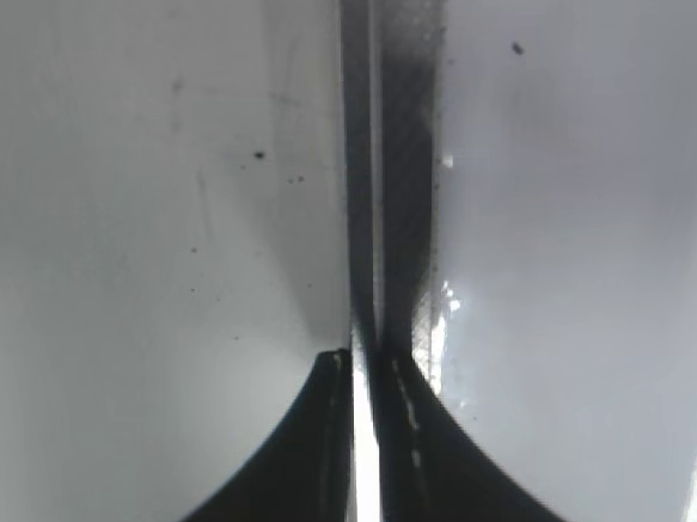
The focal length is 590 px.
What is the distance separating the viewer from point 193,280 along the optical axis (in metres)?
0.123

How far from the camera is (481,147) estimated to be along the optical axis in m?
0.109

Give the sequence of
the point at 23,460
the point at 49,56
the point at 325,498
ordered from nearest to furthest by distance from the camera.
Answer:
1. the point at 325,498
2. the point at 49,56
3. the point at 23,460

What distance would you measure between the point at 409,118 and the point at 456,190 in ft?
0.055

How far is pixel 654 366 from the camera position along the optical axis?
0.130 meters

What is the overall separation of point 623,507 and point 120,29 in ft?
0.499

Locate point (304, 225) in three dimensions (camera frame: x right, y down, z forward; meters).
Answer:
(-0.009, -0.007, 0.117)

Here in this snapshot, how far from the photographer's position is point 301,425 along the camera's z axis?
0.292ft

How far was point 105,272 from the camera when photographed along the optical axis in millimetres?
123

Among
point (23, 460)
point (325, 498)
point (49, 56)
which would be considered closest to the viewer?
point (325, 498)

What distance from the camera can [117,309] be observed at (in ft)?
0.415

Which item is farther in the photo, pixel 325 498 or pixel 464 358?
pixel 464 358

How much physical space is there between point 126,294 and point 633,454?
0.120 metres

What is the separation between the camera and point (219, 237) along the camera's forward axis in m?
0.119

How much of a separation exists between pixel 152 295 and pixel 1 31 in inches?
2.20

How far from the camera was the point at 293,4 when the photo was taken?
0.326ft

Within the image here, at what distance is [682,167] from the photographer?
4.37 inches

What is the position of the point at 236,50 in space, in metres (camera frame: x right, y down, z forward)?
(-0.020, -0.037, 0.103)

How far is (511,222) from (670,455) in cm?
7.2

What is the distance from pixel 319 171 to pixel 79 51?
48 mm

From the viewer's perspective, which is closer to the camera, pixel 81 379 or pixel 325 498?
pixel 325 498

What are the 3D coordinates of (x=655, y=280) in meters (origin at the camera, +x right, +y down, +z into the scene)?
(0.062, 0.004, 0.121)

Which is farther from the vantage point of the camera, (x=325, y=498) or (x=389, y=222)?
(x=389, y=222)
